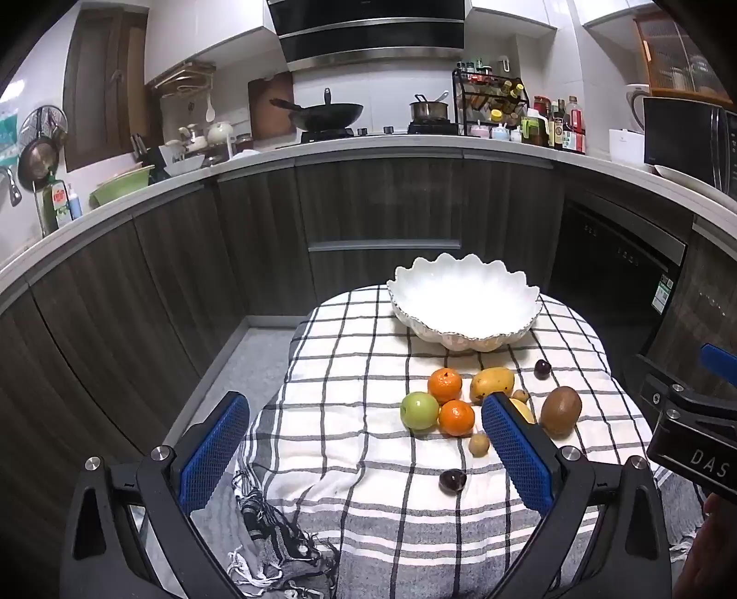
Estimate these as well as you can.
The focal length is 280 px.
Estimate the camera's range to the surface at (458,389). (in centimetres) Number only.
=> 35.7
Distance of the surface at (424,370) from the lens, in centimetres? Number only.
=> 42.3
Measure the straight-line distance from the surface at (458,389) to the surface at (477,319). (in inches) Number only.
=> 7.9
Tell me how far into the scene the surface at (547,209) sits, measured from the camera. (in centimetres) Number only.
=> 86.5
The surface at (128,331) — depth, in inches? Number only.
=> 24.2
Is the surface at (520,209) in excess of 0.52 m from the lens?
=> yes
